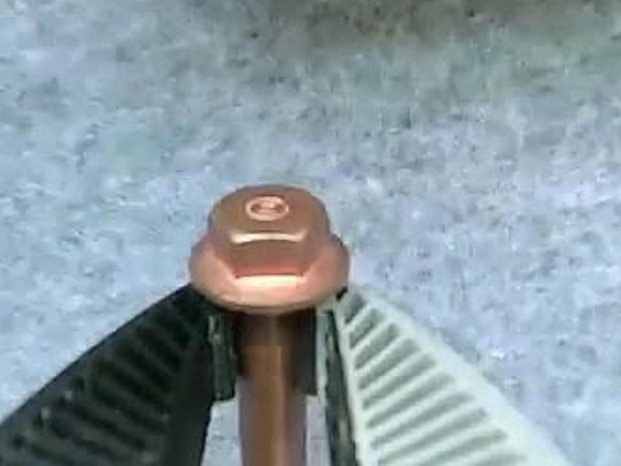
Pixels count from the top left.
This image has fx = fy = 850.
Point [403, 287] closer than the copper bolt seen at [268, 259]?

no

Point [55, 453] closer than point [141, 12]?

yes

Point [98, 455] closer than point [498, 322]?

yes

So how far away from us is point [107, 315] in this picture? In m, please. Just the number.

0.15

